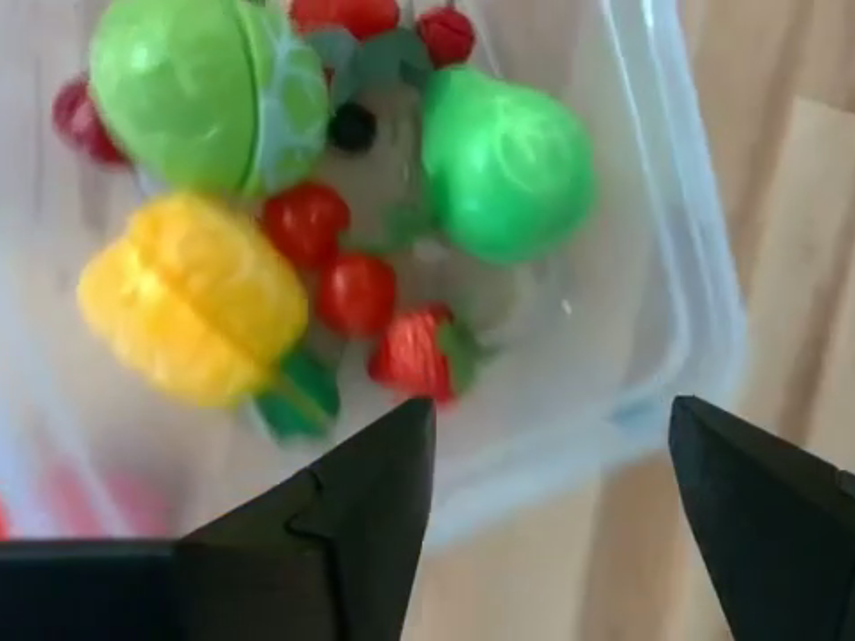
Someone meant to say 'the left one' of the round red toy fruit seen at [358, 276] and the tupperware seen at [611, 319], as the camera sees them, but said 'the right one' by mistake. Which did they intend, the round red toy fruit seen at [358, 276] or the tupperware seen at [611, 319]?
The round red toy fruit.

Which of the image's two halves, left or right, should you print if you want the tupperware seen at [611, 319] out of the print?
Left.

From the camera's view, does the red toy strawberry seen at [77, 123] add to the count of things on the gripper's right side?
No.

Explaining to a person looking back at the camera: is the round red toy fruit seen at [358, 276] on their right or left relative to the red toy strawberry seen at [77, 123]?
Left.

